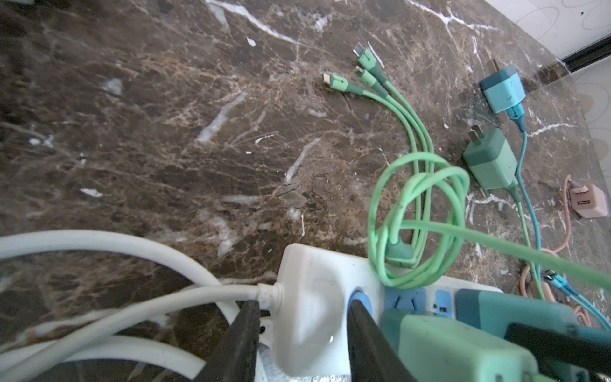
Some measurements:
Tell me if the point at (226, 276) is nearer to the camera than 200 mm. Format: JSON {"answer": true}
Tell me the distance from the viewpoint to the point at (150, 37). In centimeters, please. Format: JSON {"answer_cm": 12}
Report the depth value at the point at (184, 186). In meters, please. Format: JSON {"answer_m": 0.11}
